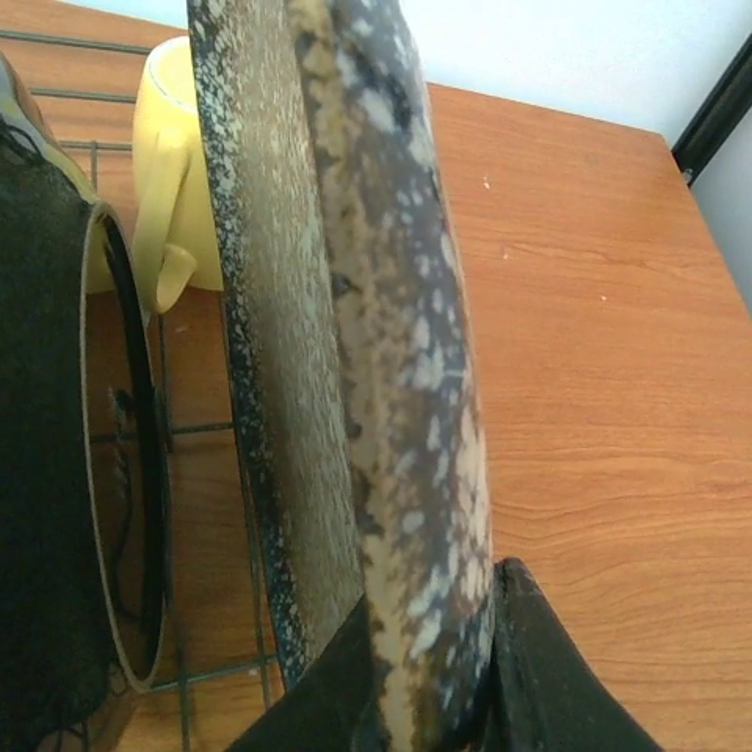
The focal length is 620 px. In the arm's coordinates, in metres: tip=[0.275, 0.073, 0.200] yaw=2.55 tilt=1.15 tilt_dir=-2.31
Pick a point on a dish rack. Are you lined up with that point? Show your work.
Dish rack: pixel (182, 674)
Going straight down, the gripper lands at: (317, 730)
Error right in the picture ≈ -0.056 m
Error up in the picture ≈ 0.017 m
Picture right, in the arm's axes = (cos(yaw), sin(yaw)) = (cos(2.55), sin(2.55)) = (-0.830, 0.558)
Picture up, in the arm's axes = (-sin(yaw), cos(yaw)) = (-0.558, -0.830)
Move = error right * picture right + error up * picture up = -0.056 * (-0.830, 0.558) + 0.017 * (-0.558, -0.830) = (0.037, -0.045) m
Target = tip + move = (0.275, 0.073) + (0.037, -0.045) = (0.312, 0.028) m
Distance to move = sqrt(0.037^2 + (-0.045)^2) = 0.058 m
Lined up (within 0.02 m)? 0.058 >= 0.02, so no
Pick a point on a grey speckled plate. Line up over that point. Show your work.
Grey speckled plate: pixel (356, 403)
Going straight down, the gripper lands at: (317, 730)
Error right in the picture ≈ -0.023 m, after correcting for the viewing angle (in raw pixels, the point is right of the landing spot)
Error up in the picture ≈ -0.003 m
Picture right, in the arm's axes = (cos(yaw), sin(yaw)) = (cos(2.55), sin(2.55)) = (-0.830, 0.558)
Picture up, in the arm's axes = (-sin(yaw), cos(yaw)) = (-0.558, -0.830)
Move = error right * picture right + error up * picture up = -0.023 * (-0.830, 0.558) + (-0.003) * (-0.558, -0.830) = (0.021, -0.010) m
Target = tip + move = (0.275, 0.073) + (0.021, -0.010) = (0.296, 0.063) m
Distance to move = sqrt(0.021^2 + (-0.010)^2) = 0.023 m
Already lined up (within 0.02 m)? 0.023 >= 0.02, so no
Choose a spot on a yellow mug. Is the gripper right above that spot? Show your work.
Yellow mug: pixel (174, 246)
Going straight down, the gripper lands at: (317, 730)
Error right in the picture ≈ -0.099 m
Error up in the picture ≈ 0.192 m
Picture right, in the arm's axes = (cos(yaw), sin(yaw)) = (cos(2.55), sin(2.55)) = (-0.830, 0.558)
Picture up, in the arm's axes = (-sin(yaw), cos(yaw)) = (-0.558, -0.830)
Move = error right * picture right + error up * picture up = -0.099 * (-0.830, 0.558) + 0.192 * (-0.558, -0.830) = (-0.025, -0.215) m
Target = tip + move = (0.275, 0.073) + (-0.025, -0.215) = (0.250, -0.142) m
Distance to move = sqrt((-0.025)^2 + (-0.215)^2) = 0.216 m
Lined up (within 0.02 m)? 0.216 >= 0.02, so no
